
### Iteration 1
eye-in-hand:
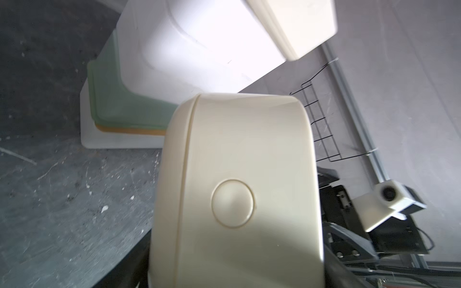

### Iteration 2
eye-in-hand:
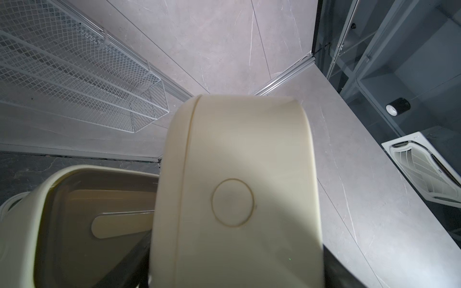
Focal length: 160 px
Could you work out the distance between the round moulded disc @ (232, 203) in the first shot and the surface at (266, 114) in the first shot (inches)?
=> Roughly 1.4 inches.
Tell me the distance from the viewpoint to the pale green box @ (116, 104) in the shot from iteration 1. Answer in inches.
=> Roughly 9.7 inches.

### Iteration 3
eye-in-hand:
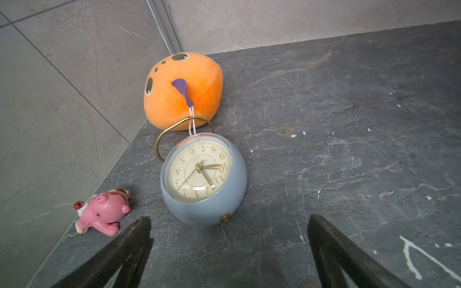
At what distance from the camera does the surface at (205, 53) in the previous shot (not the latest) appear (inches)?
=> Roughly 19.2 inches.
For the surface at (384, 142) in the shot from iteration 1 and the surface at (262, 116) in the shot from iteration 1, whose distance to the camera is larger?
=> The surface at (384, 142) in the shot from iteration 1.
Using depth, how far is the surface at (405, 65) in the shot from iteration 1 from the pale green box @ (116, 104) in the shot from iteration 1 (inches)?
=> Roughly 33.7 inches.
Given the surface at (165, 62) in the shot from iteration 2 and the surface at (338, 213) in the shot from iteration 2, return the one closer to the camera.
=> The surface at (165, 62) in the shot from iteration 2.
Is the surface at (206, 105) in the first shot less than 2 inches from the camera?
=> No.
